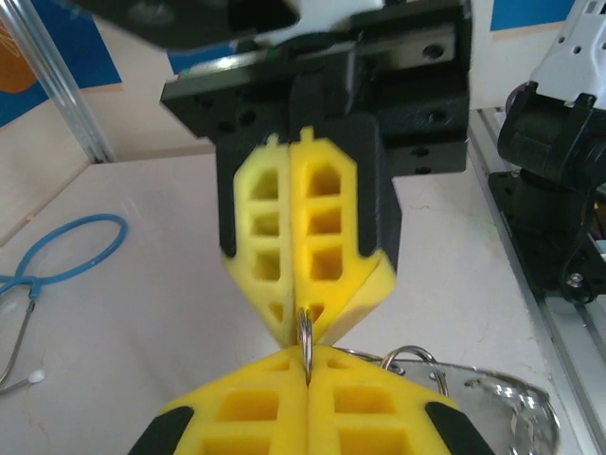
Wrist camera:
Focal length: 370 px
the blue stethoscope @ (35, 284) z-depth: 0.467 meters
